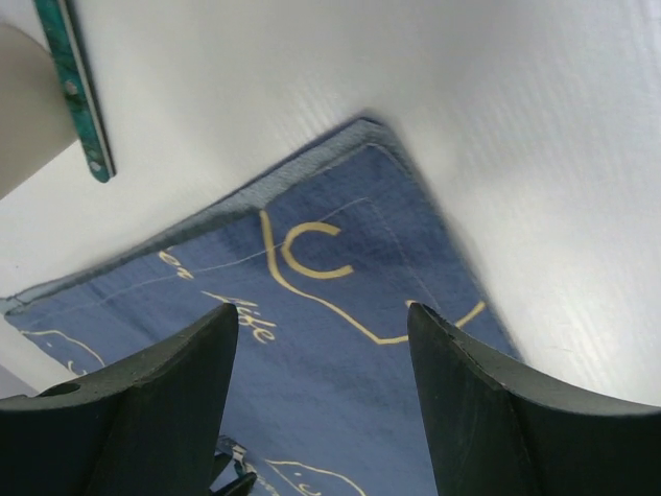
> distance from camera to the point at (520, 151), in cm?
Approximately 14.1cm.
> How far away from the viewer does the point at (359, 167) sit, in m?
It's 0.163m away.
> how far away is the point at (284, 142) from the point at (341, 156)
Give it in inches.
roughly 1.1in
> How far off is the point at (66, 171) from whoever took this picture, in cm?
24.8cm, roughly.
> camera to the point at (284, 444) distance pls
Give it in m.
It's about 0.402m away.
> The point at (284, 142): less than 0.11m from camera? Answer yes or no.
no
